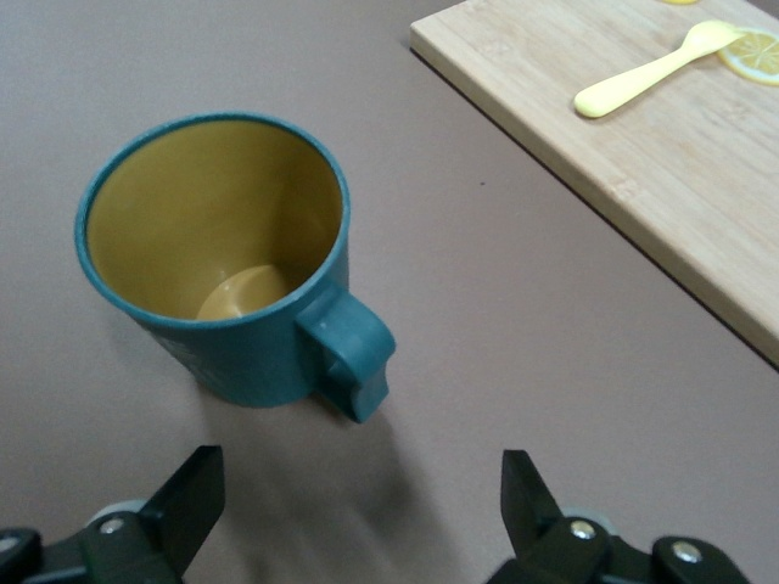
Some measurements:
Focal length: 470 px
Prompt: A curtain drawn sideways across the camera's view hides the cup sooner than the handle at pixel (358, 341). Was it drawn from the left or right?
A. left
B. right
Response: A

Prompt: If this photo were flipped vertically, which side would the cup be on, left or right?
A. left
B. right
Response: A

